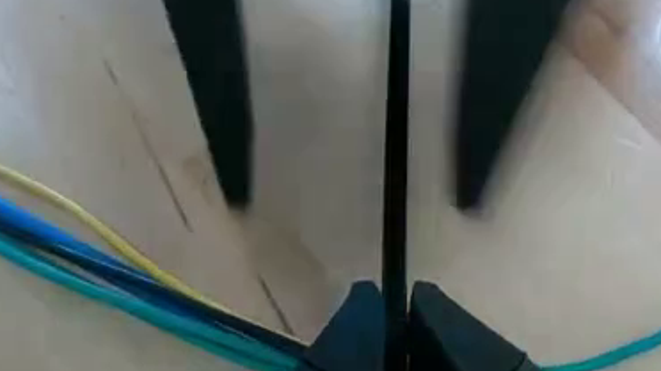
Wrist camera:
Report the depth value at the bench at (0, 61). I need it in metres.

~0.140 meters

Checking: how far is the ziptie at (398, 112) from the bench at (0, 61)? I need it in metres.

~0.094 meters

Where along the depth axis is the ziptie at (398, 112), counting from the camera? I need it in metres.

~0.135 meters

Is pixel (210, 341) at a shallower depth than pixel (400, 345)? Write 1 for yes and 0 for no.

0

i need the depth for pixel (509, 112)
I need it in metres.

~0.101 meters

